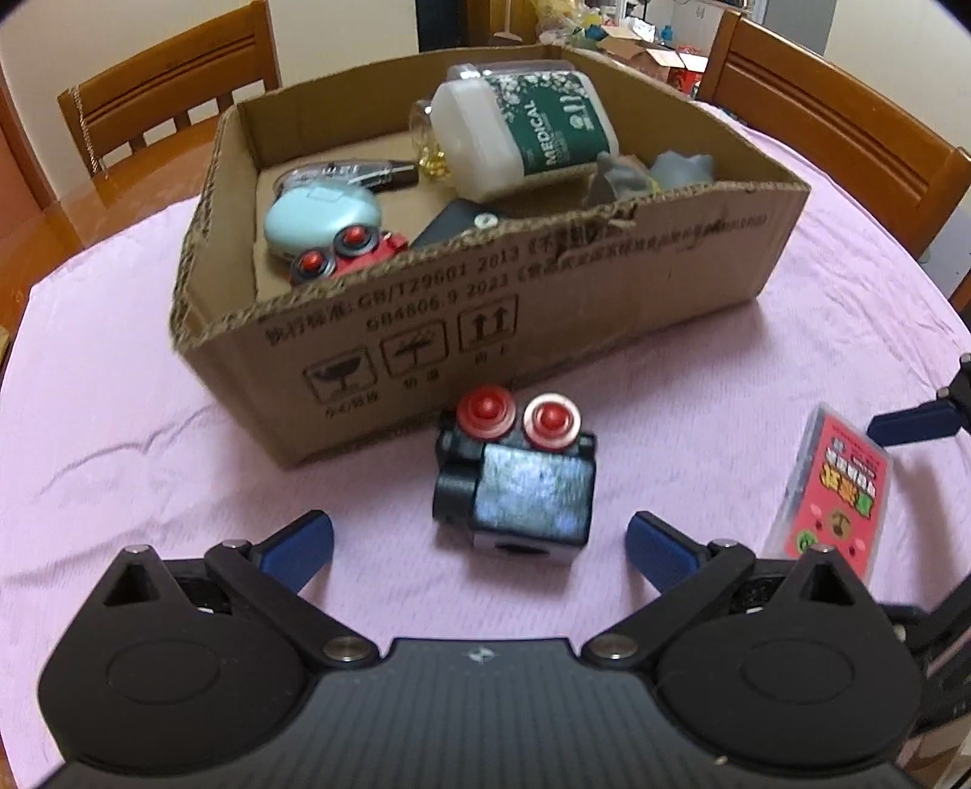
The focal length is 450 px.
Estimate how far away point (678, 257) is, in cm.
15.0
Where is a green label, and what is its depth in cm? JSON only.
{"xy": [547, 110], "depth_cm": 18.8}
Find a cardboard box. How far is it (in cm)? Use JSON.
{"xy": [321, 368], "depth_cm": 12.5}
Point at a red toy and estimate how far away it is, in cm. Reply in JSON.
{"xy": [358, 247], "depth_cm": 16.5}
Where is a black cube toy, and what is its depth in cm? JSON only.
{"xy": [514, 480], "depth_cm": 13.2}
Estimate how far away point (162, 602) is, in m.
0.060
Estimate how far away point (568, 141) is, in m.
0.193
